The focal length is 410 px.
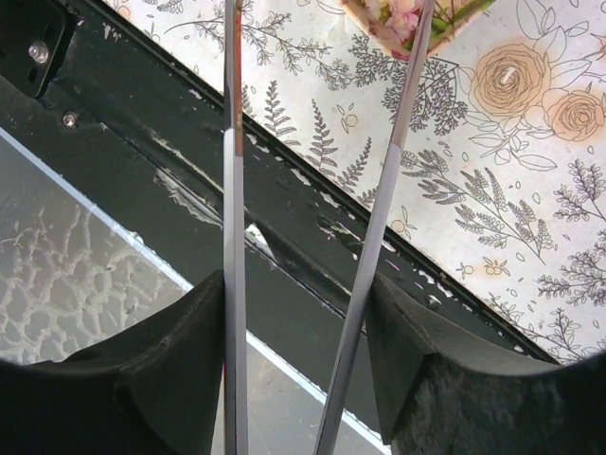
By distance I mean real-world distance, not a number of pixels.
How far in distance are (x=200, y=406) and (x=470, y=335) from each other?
6.9 cm

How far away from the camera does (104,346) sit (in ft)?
0.27

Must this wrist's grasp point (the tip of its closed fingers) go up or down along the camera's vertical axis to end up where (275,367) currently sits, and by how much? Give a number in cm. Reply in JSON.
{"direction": "down", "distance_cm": 8.6}

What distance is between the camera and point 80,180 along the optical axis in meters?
0.32

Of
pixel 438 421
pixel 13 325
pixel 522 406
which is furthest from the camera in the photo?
pixel 13 325

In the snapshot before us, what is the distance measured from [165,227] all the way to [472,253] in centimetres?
21.5

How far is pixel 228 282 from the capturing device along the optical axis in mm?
140

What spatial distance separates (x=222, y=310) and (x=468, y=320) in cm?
19.4

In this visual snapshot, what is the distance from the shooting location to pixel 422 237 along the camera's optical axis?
0.26 m

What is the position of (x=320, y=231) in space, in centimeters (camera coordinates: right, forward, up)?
(1.2, 27.9, -0.3)

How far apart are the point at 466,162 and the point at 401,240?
6.1 centimetres

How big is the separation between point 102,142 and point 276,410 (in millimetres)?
244

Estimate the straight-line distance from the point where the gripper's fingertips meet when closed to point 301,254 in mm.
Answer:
136

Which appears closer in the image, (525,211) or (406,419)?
(406,419)

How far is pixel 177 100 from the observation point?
0.28 meters

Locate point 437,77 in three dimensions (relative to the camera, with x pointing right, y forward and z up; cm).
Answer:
(7.8, 23.8, 8.7)

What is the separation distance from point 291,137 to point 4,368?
241 millimetres

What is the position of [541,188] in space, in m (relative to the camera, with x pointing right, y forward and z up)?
(0.138, 0.237, 0.023)

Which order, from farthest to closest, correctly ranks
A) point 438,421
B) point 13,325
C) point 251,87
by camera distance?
point 13,325 > point 251,87 > point 438,421

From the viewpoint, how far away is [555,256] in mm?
244

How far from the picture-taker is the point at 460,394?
0.06m

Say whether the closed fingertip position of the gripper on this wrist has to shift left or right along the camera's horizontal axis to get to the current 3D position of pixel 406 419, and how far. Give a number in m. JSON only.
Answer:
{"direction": "right", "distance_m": 0.026}

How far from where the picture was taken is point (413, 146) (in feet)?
0.82

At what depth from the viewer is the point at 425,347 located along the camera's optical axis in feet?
0.27

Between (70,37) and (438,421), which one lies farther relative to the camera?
(70,37)

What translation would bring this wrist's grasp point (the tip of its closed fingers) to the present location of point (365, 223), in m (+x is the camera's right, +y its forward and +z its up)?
(0.042, 0.120, 0.023)

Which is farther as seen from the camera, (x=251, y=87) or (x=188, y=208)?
(x=188, y=208)
